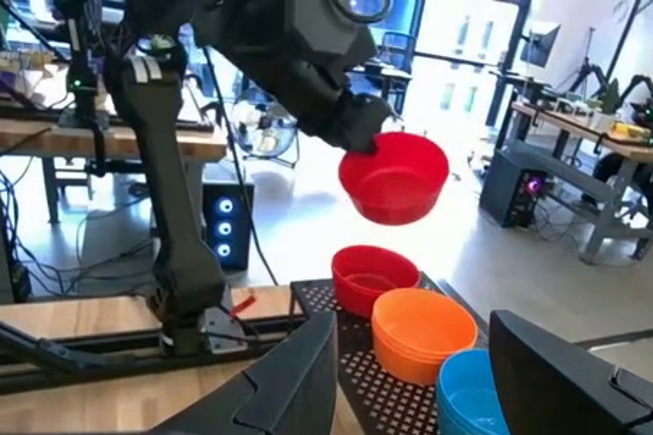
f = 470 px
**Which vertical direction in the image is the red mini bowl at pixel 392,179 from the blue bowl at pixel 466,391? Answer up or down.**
Up.

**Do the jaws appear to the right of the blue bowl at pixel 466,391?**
Nope.

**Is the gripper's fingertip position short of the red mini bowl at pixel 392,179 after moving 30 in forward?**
Nope.

